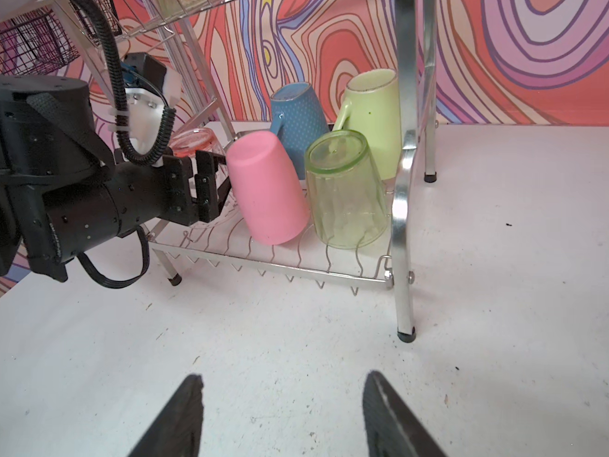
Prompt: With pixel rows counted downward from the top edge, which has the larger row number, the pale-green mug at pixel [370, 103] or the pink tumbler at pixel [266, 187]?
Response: the pink tumbler

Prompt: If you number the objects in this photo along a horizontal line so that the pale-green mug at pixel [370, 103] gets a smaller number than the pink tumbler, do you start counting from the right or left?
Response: right

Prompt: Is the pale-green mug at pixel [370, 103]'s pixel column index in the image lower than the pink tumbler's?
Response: no

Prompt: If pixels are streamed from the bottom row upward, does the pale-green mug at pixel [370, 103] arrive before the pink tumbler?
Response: no

